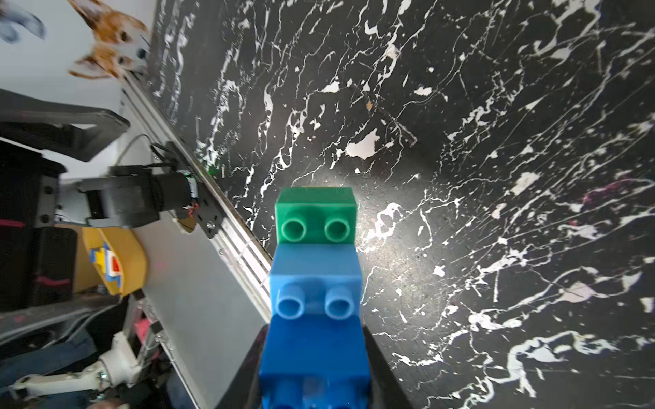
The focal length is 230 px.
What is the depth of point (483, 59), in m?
0.190
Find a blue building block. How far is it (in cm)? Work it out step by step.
Pixel: (315, 277)
Edges: (269, 281), (361, 281)
Size in the image = 361 - 269 = 92 px
Physical size ≈ 3.1 cm
Distance = focal length * physical size / size in the image = 230 * 3.1 / 92 = 7.8 cm
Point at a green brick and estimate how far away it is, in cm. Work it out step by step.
Pixel: (315, 212)
Edges: (275, 215), (356, 215)
Size in the image = 356 - 275 = 81 px
Physical size ≈ 3.2 cm
Distance = focal length * physical size / size in the image = 230 * 3.2 / 81 = 9.1 cm
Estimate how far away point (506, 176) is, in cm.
19.6
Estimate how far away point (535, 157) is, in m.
0.184
